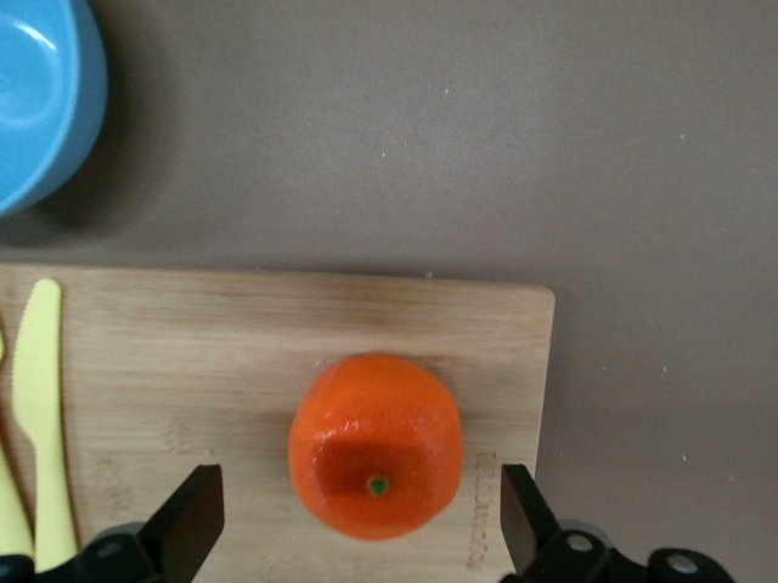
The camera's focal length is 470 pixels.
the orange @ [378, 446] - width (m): 0.070
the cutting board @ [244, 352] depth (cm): 22.3
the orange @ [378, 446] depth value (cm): 17.4
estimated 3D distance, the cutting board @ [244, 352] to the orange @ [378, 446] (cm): 8.6
